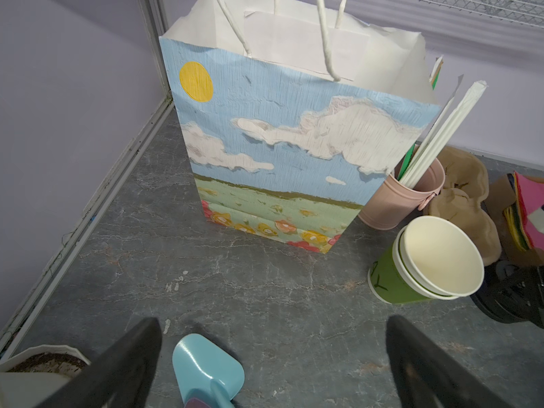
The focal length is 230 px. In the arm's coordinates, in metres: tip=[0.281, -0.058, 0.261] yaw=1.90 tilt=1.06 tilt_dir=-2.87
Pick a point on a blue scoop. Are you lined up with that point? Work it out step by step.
Blue scoop: pixel (208, 371)
Going straight down, the gripper lands at: (244, 357)
Gap right in the image ≈ -0.043 m
Gap up in the image ≈ -0.015 m
Image right, in the arm's axes = (cos(yaw), sin(yaw)) = (cos(1.90), sin(1.90)) = (-0.323, 0.946)
Image up, in the arm's axes = (-sin(yaw), cos(yaw)) = (-0.946, -0.323)
Move = gap right · image right + gap up · image up = -0.043 · (-0.323, 0.946) + (-0.015) · (-0.946, -0.323) = (0.028, -0.036) m
Target = tip + move = (0.281, -0.058) + (0.028, -0.036) = (0.309, -0.094) m
Length of the move = √(0.028² + (-0.036)²) = 0.046 m
Lined up (within 0.02 m)? 0.046 ≥ 0.02, so no
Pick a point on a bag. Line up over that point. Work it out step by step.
Bag: pixel (306, 104)
Going straight down, the gripper lands at: (244, 357)
Gap right in the image ≈ 0.031 m
Gap up in the image ≈ 0.147 m
Image right, in the arm's axes = (cos(yaw), sin(yaw)) = (cos(1.90), sin(1.90)) = (-0.323, 0.946)
Image up, in the arm's axes = (-sin(yaw), cos(yaw)) = (-0.946, -0.323)
Move = gap right · image right + gap up · image up = 0.031 · (-0.323, 0.946) + 0.147 · (-0.946, -0.323) = (-0.149, -0.018) m
Target = tip + move = (0.281, -0.058) + (-0.149, -0.018) = (0.132, -0.076) m
Length of the move = √((-0.149)² + (-0.018)²) = 0.150 m
Lined up already (within 0.02 m)? 0.150 ≥ 0.02, so no
